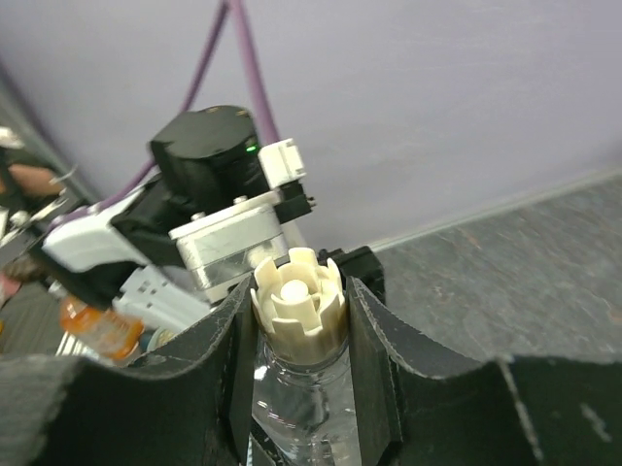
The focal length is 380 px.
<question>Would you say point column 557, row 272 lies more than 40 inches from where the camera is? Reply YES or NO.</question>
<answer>NO</answer>
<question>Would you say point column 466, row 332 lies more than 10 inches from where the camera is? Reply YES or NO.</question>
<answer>YES</answer>
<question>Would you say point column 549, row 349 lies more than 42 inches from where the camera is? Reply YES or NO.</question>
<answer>NO</answer>
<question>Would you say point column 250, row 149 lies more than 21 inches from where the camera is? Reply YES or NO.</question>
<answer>NO</answer>
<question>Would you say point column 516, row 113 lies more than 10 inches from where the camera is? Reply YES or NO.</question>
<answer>YES</answer>
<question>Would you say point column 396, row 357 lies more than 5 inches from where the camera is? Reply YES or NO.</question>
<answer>NO</answer>
